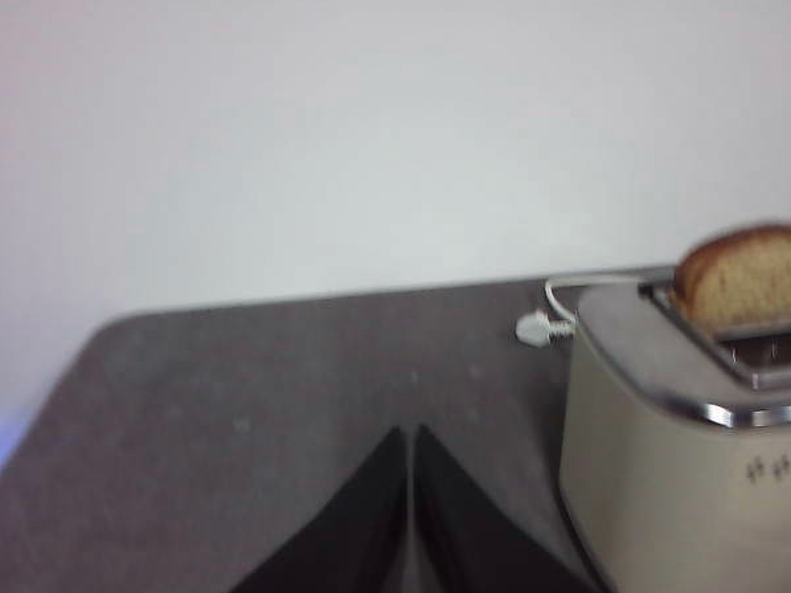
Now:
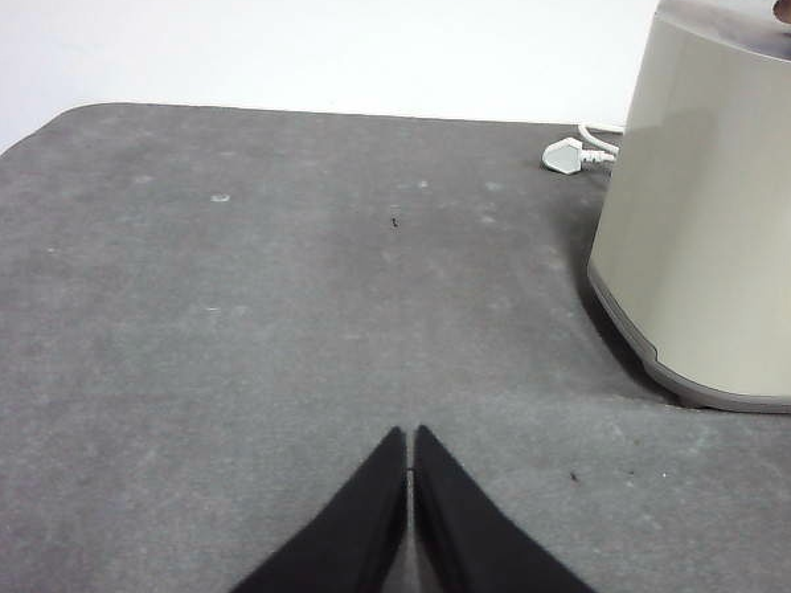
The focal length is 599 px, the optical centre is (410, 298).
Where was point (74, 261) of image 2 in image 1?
[129, 524]
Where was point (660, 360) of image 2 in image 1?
[621, 591]
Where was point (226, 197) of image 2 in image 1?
[247, 423]
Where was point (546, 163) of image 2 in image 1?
[520, 338]
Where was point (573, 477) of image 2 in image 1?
out of view
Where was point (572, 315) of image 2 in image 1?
[551, 526]
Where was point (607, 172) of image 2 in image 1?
[574, 338]
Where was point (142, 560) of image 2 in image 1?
out of view
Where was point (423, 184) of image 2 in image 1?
[415, 377]
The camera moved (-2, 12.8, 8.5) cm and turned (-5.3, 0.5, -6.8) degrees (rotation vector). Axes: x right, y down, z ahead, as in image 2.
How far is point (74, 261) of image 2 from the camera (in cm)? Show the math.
Match in image 1: (129, 524)
Lens distortion: small
With the camera's turn undone = (129, 524) rotated by (5.3, -0.5, 6.8) degrees = (109, 430)
Shift in y = 430 - 261 = 169 px
Pixels from centre = 430 - 298 = 132 px
Depth = (focal length * move down - pixels from centre * move ahead) / shift = (599 * 12.8 - 132 * 8.5) / 169 = (7667.2 - 1122) / 169 = 6545.2 / 169 = 38.7 cm
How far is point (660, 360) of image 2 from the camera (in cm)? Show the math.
Match in image 1: (621, 591)
Lens distortion: small
With the camera's turn undone = (621, 591) rotated by (5.3, -0.5, 6.8) degrees = (575, 546)
Shift in y = 546 - 360 = 186 px
Pixels from centre = 546 - 298 = 248 px
Depth = (focal length * move down - pixels from centre * move ahead) / shift = (599 * 12.8 - 248 * 8.5) / 186 = (7667.2 - 2108) / 186 = 5559.2 / 186 = 29.9 cm
